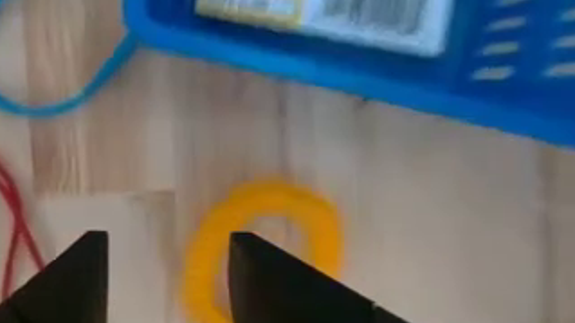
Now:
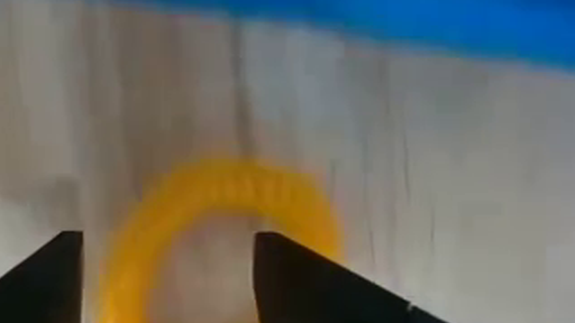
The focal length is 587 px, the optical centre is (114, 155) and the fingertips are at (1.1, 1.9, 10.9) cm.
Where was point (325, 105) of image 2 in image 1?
[335, 149]
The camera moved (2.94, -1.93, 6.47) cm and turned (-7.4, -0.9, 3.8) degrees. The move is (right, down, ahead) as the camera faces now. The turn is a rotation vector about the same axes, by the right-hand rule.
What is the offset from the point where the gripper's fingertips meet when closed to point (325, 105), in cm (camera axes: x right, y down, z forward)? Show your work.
Same point in image 1: (335, 149)
Lens distortion: small
With the camera's turn undone = (335, 149) rotated by (7.4, 0.9, -3.8) degrees = (345, 57)
Shift in y = 57 - 105 = -48 px
Pixels from centre = 57 - 155 = -98 px
Depth = (focal length · move down - pixels from centre · move ahead) / shift = (587 · (-1.93) - (-98) · 6.47) / (-48) = (-1132.91 - (-634.06)) / (-48) = -498.85 / (-48) = 10.4 cm
Right of the camera = (x - centre x) · depth / focal length = (325 - 114) · 10.4 / 587 = 3.7 cm
Down from the camera = (y - centre y) · depth / focal length = (105 - 155) · 10.4 / 587 = -0.9 cm
From the fingertips = (right, down, depth) - fingertips = (3.7, -0.9, 10.4) - (1.1, 1.9, 10.9) = (2.6, -2.8, -0.5) cm
Between the fingers? no
